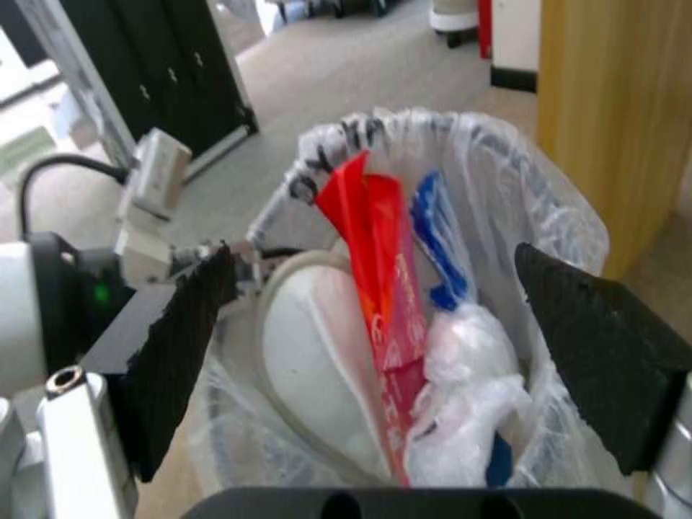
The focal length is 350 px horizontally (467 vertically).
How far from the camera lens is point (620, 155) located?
39.5 cm

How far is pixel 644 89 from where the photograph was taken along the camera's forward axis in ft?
1.23

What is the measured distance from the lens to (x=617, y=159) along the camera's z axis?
15.56 inches

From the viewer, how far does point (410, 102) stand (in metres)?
1.19

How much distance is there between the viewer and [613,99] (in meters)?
0.35

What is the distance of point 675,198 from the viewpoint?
554 mm

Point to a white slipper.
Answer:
(317, 360)

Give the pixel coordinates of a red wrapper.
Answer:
(378, 252)

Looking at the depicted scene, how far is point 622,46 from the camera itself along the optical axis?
1.078ft

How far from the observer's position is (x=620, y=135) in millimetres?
380

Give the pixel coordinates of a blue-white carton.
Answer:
(432, 237)
